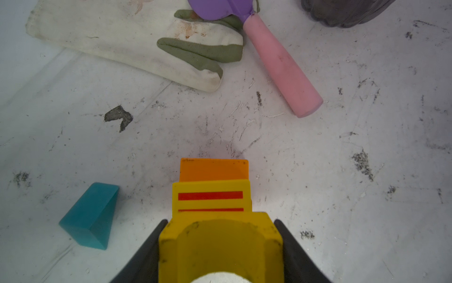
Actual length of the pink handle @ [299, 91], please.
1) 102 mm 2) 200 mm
1) 102 mm
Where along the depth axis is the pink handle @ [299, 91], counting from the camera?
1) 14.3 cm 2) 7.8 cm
1) 14.3 cm
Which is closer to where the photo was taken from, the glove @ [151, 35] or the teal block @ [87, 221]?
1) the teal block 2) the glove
1) the teal block
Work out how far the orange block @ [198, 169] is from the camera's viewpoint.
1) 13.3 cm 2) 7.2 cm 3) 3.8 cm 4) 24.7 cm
1) 13.3 cm
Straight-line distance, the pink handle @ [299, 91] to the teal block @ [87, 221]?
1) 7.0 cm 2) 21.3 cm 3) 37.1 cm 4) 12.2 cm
2) 21.3 cm
